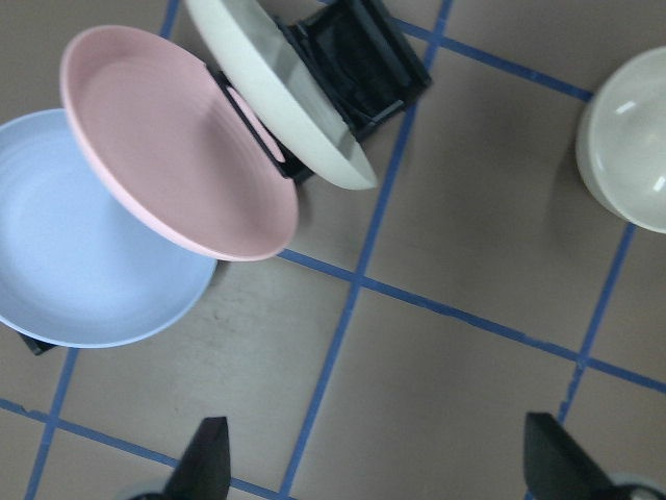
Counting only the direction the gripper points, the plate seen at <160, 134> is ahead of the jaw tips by 22 cm.
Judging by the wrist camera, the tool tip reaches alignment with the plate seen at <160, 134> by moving up.
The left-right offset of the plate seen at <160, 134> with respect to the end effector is 15 cm to the left.
